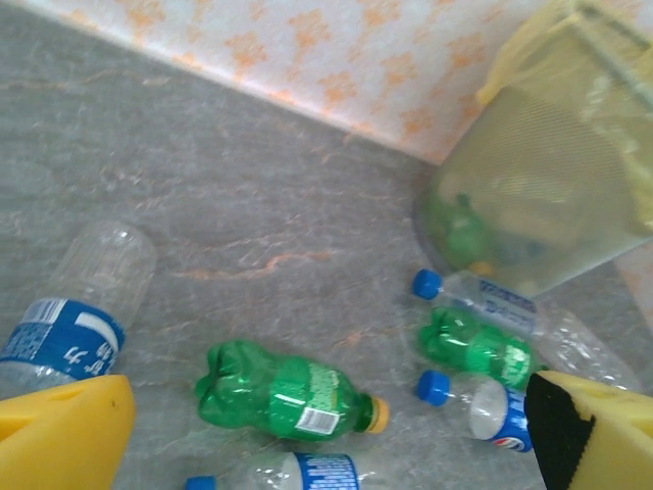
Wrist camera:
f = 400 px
Tell me which way, left or right, the TCP should go for the green bottle at 293,397.
(A) right (B) left
-> B
How far up or down in the gripper frame must the TCP shift to be aligned with the green bottle at 293,397?
(A) 15.0 cm down (B) 15.0 cm up
-> A
Is the gap between the fingertips and the blue label at 66,336 smaller than 40 cm?
(A) No (B) Yes
-> B
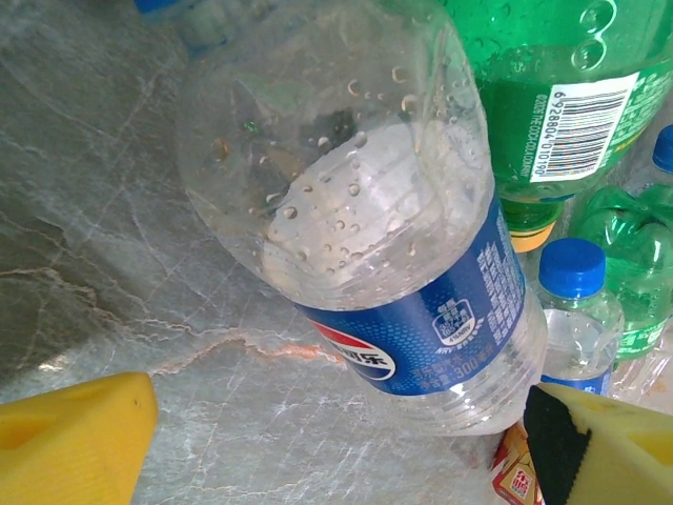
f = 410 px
Tell me which way, left or right, the TCP should go for the blue label at 419,344.
(A) right (B) left
-> A
How far up or down in the gripper frame must the TCP shift to be aligned with the blue label at 419,344?
-> 1.7 cm up.
Is the gap between the fingertips and the blue cap at 571,262 smaller than 8 cm?
(A) Yes (B) No
-> B
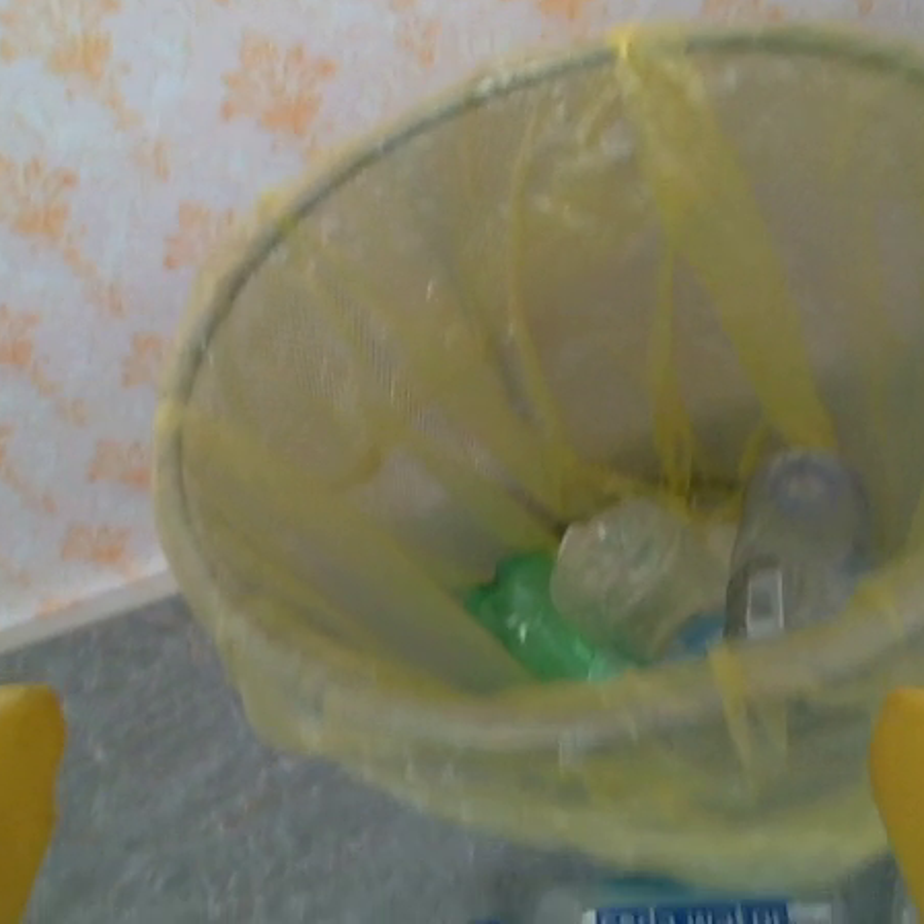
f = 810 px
Tell me which way, left or right, the TCP should go for the green bottle.
(A) right (B) left
-> A
How far up or down in the gripper frame must the TCP shift to be aligned with the wallpaper?
(A) 3.7 cm up (B) 3.7 cm down
-> A
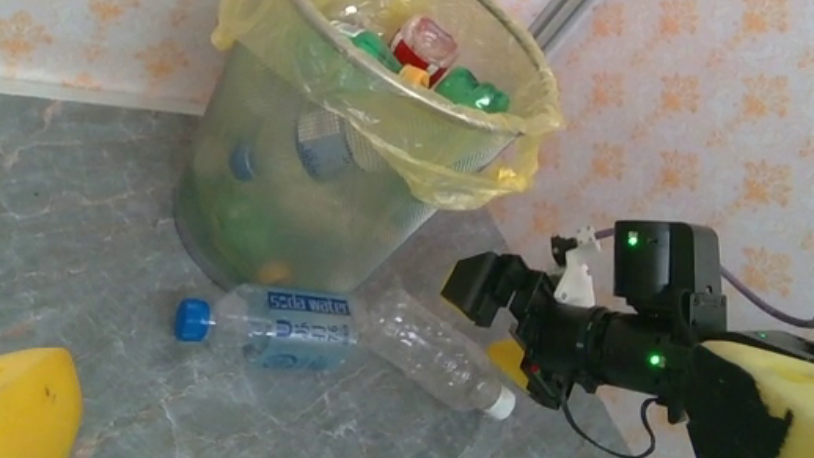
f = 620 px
Tell me which way, left or right, the TCP should go for the bin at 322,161.
(A) left (B) right
-> A
